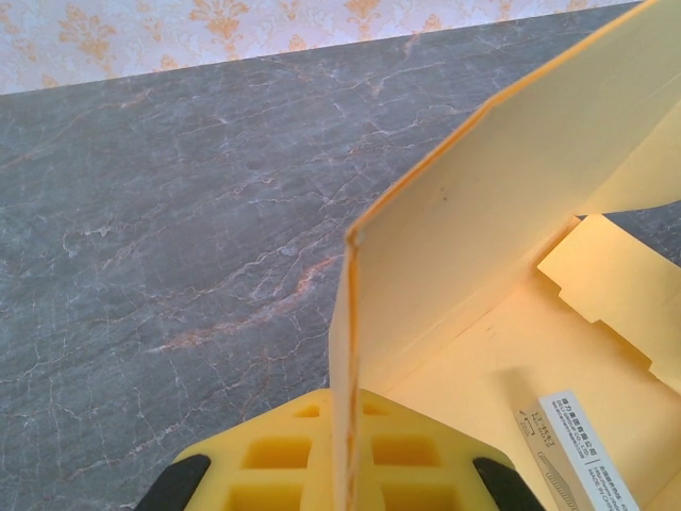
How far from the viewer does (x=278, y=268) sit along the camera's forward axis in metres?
0.265

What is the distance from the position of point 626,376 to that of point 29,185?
1.438ft

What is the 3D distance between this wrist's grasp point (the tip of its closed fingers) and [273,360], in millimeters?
142

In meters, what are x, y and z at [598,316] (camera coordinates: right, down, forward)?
(0.115, 0.026, 0.182)

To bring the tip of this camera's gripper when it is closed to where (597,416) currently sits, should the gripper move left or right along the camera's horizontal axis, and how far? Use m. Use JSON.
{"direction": "right", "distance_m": 0.110}

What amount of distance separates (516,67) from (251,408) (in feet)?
1.118

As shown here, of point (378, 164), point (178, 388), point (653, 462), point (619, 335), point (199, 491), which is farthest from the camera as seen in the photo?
point (378, 164)

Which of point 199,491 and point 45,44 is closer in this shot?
point 199,491

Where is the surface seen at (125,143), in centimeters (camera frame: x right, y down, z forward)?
(-18.6, -10.0, 36.8)

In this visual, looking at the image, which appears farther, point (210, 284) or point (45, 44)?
point (45, 44)

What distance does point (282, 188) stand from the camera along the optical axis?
1.007 ft

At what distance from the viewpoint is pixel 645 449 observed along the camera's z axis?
0.558 feet

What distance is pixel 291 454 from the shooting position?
7.3 centimetres

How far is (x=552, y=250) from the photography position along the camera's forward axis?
19.4cm

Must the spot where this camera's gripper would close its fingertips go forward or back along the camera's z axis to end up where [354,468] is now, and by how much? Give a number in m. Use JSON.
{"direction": "back", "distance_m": 0.032}

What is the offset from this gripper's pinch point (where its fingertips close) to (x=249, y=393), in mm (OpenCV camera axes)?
(-46, 37, 127)

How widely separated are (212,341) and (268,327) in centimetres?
3.3

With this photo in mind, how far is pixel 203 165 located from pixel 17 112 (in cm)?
25.1

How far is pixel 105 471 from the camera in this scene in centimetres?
20.7

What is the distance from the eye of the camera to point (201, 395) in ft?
0.731

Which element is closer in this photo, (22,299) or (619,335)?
(619,335)

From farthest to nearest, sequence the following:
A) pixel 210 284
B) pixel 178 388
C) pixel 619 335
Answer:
1. pixel 210 284
2. pixel 178 388
3. pixel 619 335

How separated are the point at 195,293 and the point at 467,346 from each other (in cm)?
16.5

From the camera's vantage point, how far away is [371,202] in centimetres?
28.7

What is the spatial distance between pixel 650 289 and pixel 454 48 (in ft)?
0.971

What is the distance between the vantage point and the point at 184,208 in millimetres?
309

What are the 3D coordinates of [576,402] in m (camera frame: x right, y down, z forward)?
(0.089, 0.054, 0.153)
